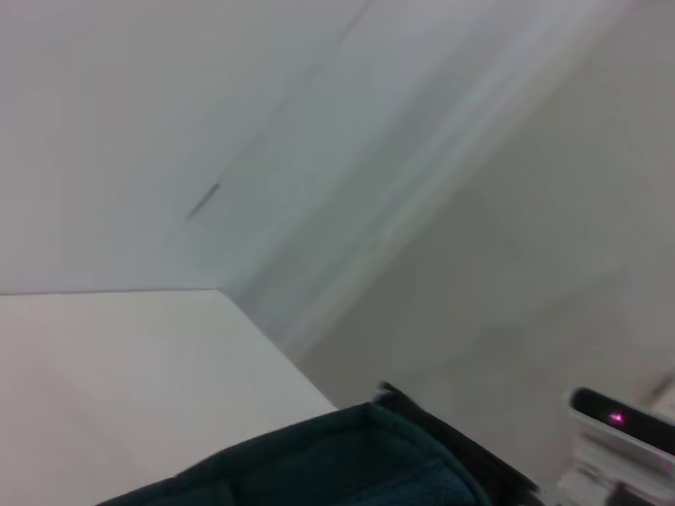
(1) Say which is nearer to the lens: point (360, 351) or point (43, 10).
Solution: point (43, 10)
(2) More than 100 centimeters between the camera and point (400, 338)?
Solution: yes
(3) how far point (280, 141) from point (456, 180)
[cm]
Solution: 89.5
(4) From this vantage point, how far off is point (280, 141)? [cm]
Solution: 65.6
